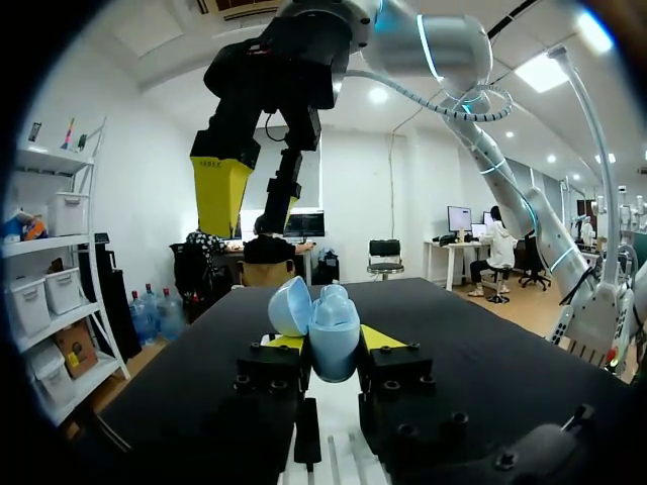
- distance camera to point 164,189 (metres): 1.854
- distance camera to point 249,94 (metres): 0.071
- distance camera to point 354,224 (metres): 2.930
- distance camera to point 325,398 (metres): 0.197
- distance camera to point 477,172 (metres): 2.927
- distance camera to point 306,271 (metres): 2.397
